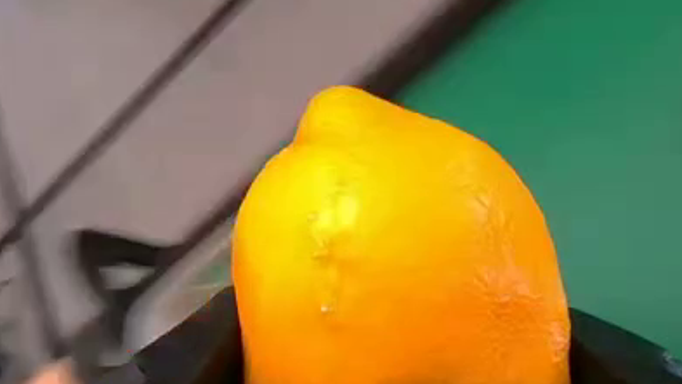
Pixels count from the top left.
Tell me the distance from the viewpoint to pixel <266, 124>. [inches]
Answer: 58.2
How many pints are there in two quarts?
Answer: Four pints
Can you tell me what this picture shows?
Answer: A yellow-orange, lemon-shaped fruit is seen very close up between dark gripper parts, with a blurry green surface and pale tiled floor behind it.
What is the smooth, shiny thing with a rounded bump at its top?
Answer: A lemon-like fruit
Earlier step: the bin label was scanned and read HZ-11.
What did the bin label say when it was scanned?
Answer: The bin label read HZ-11.
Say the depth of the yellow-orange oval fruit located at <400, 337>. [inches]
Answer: 2.8
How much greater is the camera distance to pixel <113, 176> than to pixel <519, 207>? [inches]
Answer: 64.4
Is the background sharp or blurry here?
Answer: The background is blurry, with streaks that look like motion blur.
